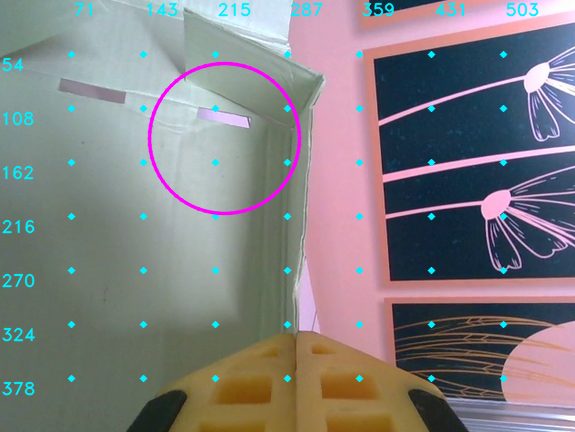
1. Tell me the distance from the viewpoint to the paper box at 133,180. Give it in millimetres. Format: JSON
{"value_mm": 134}
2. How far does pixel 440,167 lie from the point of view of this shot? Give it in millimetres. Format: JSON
{"value_mm": 442}
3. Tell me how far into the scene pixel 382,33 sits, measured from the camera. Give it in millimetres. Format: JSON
{"value_mm": 389}
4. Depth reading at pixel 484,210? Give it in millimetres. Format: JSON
{"value_mm": 455}
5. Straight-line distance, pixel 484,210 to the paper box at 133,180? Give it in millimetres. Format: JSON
{"value_mm": 445}
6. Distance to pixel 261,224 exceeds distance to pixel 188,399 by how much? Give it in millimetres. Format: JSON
{"value_mm": 80}
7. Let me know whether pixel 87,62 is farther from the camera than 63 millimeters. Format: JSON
{"value": true}
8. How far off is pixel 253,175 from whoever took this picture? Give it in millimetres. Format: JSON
{"value_mm": 149}
